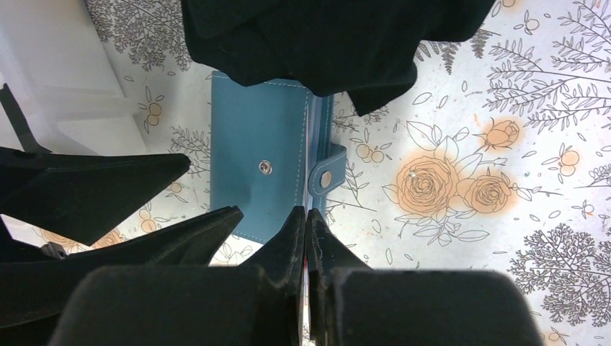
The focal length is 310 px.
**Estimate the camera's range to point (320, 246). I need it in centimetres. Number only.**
9.4

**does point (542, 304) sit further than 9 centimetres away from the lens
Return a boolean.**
true

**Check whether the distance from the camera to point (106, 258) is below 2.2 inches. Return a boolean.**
false

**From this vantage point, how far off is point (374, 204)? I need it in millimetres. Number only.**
216

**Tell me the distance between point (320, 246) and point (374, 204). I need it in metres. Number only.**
0.129

